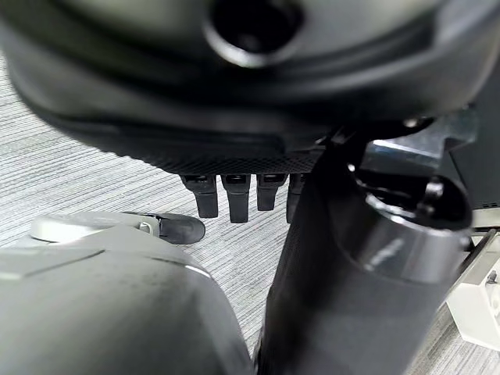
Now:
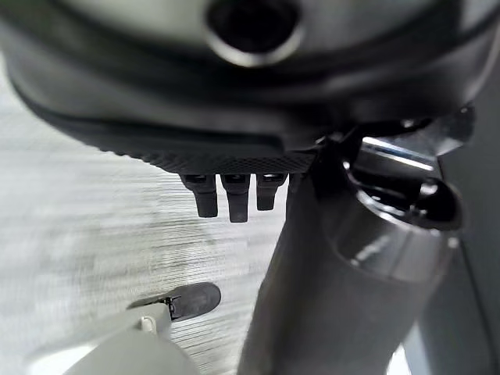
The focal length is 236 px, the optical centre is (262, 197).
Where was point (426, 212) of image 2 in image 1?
on the gripper
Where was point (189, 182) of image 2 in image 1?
on the gripper
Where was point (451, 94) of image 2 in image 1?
on the gripper
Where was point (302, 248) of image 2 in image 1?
on the gripper
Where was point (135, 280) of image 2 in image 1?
hidden
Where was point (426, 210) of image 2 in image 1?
on the gripper
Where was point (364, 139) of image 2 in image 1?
moved
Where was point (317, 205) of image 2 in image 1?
on the gripper
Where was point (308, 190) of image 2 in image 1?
on the gripper
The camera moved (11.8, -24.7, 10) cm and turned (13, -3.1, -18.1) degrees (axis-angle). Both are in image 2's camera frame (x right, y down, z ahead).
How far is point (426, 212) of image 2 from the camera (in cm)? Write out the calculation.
Match in image 1: it moves with the camera, so can't triangulate
Estimated depth: about 6.1 cm
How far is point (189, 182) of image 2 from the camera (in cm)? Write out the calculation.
Match in image 1: it moves with the camera, so can't triangulate
Estimated depth: about 12.4 cm
